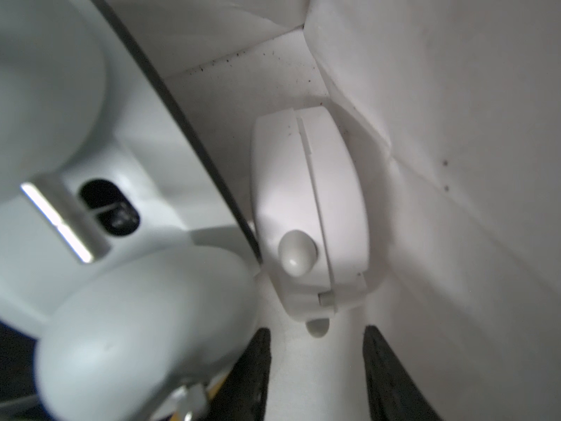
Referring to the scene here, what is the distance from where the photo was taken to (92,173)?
7.2cm

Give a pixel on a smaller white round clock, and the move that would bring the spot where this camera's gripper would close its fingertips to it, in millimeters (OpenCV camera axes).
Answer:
[309,226], offset (-1, -42, 4)

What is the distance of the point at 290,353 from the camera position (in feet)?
0.565

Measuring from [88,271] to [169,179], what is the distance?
1.30 inches

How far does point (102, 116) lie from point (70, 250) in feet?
0.117

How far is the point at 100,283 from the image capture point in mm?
75

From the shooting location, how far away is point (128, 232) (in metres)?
0.081

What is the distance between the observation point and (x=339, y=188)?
0.327 feet

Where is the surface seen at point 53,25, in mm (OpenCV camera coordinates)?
(-48, -37, 57)

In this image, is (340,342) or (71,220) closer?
(71,220)

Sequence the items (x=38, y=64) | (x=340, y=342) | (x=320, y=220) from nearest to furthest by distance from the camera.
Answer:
1. (x=38, y=64)
2. (x=320, y=220)
3. (x=340, y=342)

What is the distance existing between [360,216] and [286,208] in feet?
0.107

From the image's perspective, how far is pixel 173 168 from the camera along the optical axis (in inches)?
3.08

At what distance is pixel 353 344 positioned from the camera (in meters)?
0.166

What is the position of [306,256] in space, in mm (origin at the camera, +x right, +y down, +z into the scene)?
(11, 18, 96)

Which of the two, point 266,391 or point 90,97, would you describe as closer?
point 90,97

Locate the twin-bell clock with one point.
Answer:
(285, 189)

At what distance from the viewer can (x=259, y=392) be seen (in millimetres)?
89
